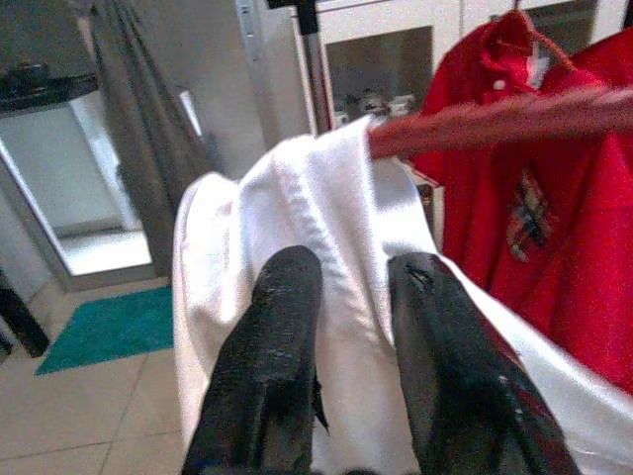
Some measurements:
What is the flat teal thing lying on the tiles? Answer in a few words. a floor mat
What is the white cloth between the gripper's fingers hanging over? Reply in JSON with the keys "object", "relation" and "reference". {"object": "white cloth", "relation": "hanging over", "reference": "red rod or cord"}
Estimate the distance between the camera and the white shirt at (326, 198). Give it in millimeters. About 94 mm
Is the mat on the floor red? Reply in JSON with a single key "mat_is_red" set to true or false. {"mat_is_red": false}
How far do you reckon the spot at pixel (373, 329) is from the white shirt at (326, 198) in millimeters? About 33 mm
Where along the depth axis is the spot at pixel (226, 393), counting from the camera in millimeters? About 60 mm
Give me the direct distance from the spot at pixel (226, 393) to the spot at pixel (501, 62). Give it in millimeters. About 509 mm
